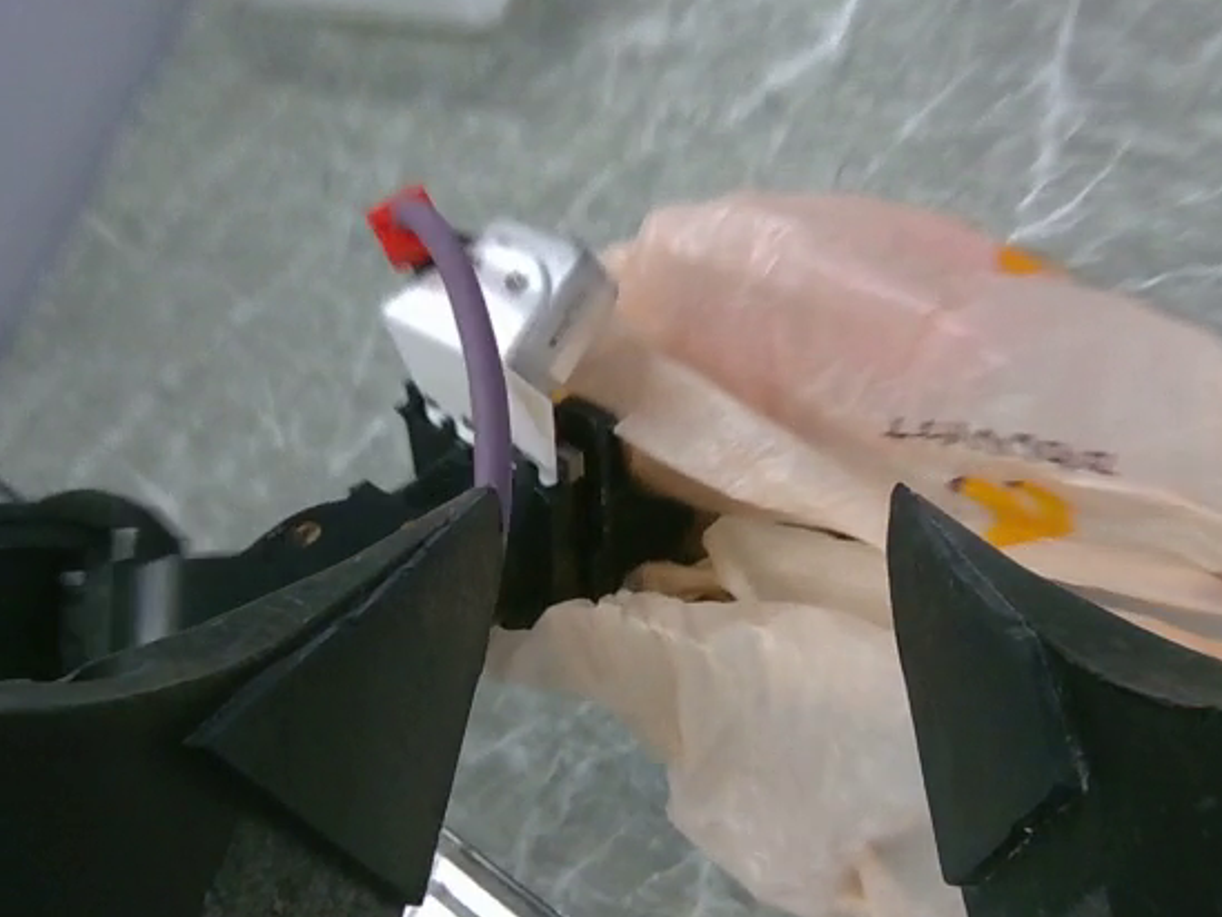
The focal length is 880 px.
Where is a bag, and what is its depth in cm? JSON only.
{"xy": [809, 352], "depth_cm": 29.4}
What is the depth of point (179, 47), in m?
0.615
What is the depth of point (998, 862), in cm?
8.6
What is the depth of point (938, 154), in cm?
42.0
